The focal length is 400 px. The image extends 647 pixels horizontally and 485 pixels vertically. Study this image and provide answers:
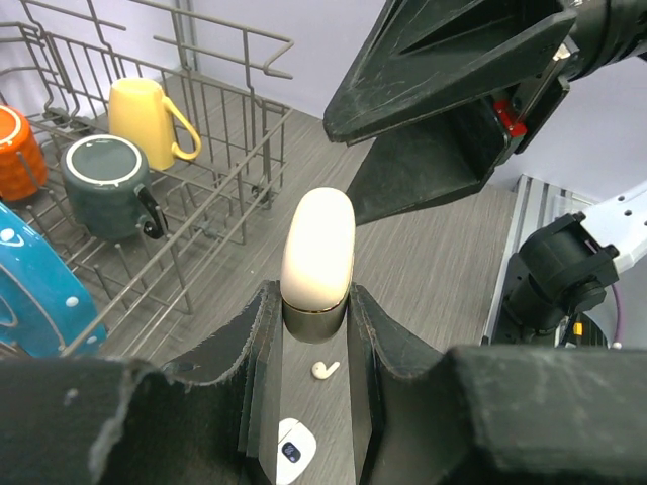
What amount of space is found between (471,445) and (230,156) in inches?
25.82

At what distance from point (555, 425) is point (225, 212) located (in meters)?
0.555

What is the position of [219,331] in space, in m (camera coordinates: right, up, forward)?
(-0.025, -0.021, 0.096)

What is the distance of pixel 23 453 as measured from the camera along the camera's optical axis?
0.096 feet

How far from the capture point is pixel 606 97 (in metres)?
0.586

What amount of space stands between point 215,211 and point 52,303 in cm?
30.8

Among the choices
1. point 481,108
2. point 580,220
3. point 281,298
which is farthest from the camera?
point 580,220

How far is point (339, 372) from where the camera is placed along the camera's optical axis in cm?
42.9

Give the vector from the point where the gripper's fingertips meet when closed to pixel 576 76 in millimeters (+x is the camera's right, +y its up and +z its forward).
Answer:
(127, 101, 43)

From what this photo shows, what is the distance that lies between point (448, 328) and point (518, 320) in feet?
0.281

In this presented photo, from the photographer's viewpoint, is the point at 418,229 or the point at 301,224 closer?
the point at 301,224

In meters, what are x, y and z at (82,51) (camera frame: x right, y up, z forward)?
(-0.391, 0.313, 0.634)

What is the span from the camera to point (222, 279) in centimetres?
49.1

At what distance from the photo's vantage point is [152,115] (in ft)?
1.601

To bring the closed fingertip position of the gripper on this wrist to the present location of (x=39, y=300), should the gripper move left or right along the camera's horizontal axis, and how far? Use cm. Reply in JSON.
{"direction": "left", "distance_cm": 18.4}

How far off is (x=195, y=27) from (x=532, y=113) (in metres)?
0.824

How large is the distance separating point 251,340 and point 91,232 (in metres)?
0.437

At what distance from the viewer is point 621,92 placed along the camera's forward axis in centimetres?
57.5

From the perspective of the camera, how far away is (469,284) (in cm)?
53.2

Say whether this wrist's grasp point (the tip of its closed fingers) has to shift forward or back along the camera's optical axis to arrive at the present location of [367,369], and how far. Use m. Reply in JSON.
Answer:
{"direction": "back", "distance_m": 0.071}

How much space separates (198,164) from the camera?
1.890 feet

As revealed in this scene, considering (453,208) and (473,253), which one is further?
(453,208)

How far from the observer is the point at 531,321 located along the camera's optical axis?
46.9cm

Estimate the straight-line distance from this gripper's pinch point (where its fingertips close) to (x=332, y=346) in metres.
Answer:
0.314

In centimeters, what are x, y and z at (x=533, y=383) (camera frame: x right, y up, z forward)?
(1.7, -1.2, 3.3)

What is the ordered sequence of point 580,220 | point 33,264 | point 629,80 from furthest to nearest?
point 629,80
point 580,220
point 33,264

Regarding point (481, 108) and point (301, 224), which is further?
point (481, 108)
